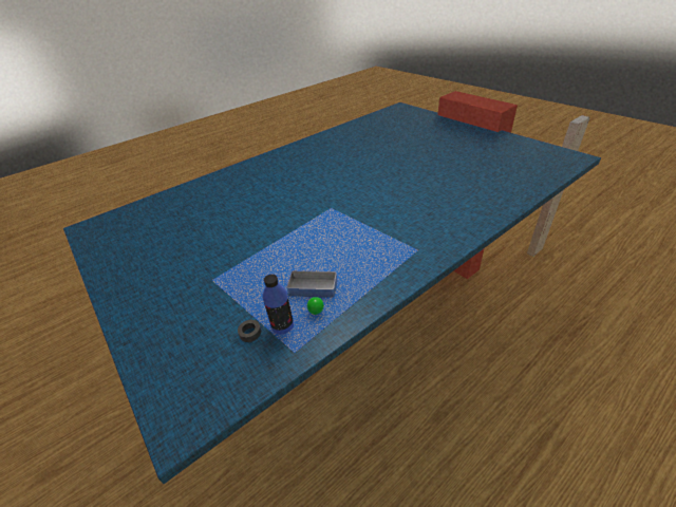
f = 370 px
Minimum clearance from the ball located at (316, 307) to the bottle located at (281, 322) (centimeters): 4
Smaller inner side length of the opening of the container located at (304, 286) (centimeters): 6
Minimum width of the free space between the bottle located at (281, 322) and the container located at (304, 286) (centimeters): 7
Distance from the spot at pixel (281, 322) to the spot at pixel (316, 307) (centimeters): 9
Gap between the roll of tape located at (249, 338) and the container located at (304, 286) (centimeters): 12
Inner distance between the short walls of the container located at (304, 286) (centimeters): 12
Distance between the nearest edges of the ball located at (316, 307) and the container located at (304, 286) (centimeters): 3
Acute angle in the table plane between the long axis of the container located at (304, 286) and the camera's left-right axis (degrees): 7
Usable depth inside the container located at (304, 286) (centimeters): 3
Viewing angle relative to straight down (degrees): 50
